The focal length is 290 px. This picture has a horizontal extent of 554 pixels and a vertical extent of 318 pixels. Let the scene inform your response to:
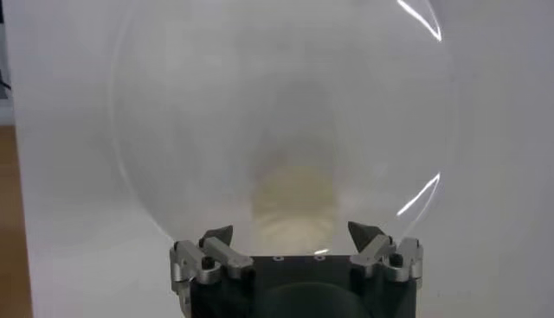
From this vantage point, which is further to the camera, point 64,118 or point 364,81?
point 364,81

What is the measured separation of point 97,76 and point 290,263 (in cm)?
21.8

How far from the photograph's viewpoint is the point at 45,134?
0.759 ft

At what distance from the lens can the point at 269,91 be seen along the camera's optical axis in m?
0.261

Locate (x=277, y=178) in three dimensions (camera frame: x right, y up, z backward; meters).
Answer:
(-0.002, -0.013, -0.268)

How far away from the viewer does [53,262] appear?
9.43 inches

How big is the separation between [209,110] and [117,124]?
0.075 m

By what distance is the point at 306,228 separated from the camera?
277mm

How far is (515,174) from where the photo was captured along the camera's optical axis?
324 millimetres

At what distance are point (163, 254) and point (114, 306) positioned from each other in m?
0.062

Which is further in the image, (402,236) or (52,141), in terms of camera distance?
(402,236)

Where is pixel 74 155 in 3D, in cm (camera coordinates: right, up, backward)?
(-17.1, 0.8, -23.7)

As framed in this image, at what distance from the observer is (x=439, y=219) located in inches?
12.12

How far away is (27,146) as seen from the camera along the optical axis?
23.0 cm

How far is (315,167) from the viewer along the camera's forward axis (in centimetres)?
27.5

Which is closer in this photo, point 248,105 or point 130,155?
point 130,155

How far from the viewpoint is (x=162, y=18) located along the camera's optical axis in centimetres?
22.7

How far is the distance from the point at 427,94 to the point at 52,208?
14.03 inches

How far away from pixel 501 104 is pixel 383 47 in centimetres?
15.7

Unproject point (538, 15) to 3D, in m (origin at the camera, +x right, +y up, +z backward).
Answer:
(0.285, 0.163, -0.312)

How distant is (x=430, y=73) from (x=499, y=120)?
0.363 ft

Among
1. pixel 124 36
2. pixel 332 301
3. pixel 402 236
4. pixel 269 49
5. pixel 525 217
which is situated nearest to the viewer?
pixel 332 301

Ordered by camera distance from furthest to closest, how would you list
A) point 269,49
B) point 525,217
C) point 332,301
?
point 525,217 > point 269,49 > point 332,301
